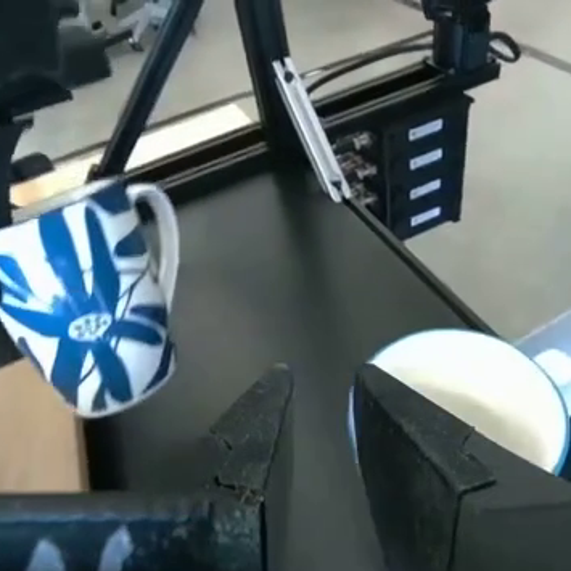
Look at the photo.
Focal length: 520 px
### Which lateral side of the handle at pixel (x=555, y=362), as seen in the photo, are the fingertips on?
left

### With the blue floral mug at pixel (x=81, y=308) as the goal, is the required motion of the handle to the left or to the right in the image?
left

